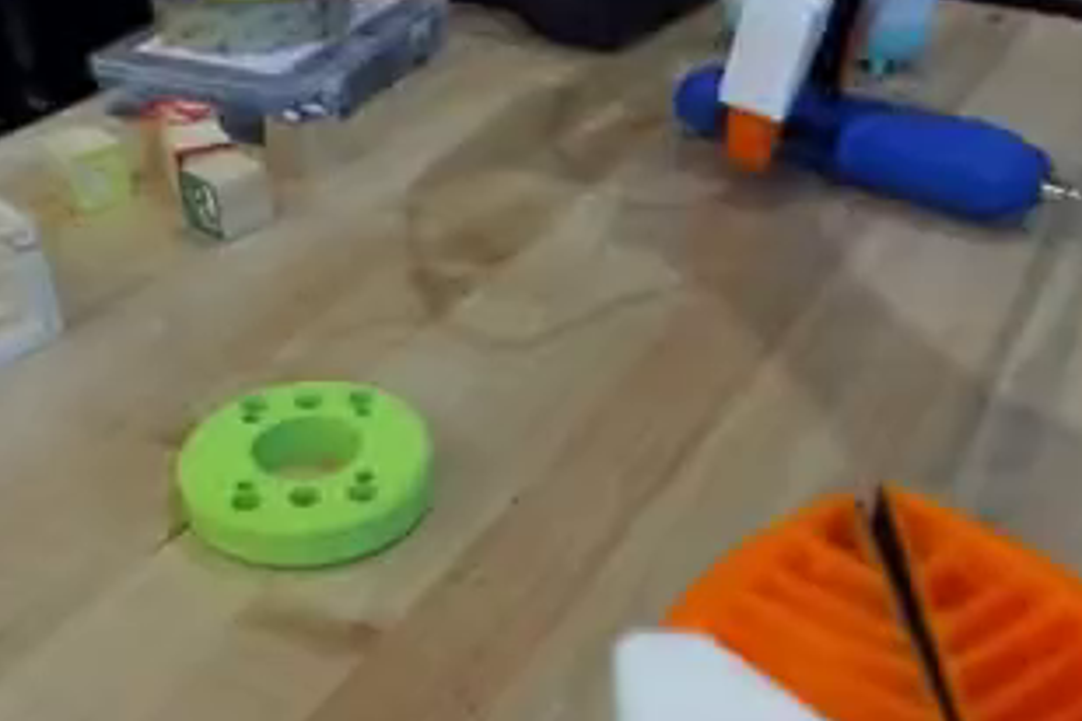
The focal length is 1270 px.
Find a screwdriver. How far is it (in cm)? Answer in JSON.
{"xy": [919, 155], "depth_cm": 62.5}
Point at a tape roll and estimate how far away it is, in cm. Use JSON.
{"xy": [243, 5], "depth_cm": 69.6}
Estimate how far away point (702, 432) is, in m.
0.489
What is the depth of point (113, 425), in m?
0.488
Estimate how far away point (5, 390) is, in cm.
50.5
